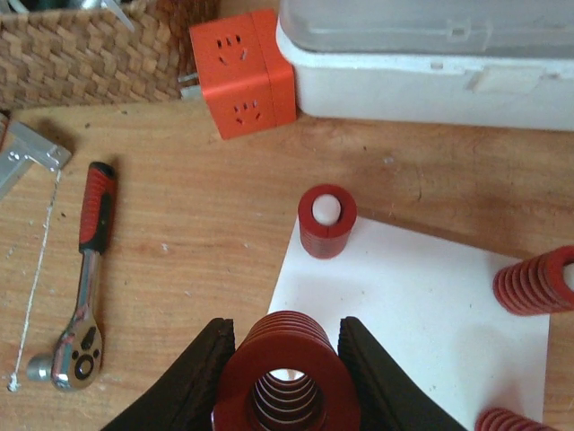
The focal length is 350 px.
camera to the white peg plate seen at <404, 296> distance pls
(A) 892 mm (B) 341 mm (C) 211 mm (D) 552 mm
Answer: C
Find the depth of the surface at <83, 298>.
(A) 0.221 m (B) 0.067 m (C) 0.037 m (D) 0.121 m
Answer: A
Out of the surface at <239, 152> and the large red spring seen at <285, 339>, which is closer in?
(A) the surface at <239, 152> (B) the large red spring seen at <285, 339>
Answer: B
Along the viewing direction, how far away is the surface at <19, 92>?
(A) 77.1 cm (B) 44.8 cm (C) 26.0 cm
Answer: C
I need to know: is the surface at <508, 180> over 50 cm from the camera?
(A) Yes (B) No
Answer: B
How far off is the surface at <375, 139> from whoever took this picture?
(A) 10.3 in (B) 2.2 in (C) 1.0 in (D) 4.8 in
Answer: A
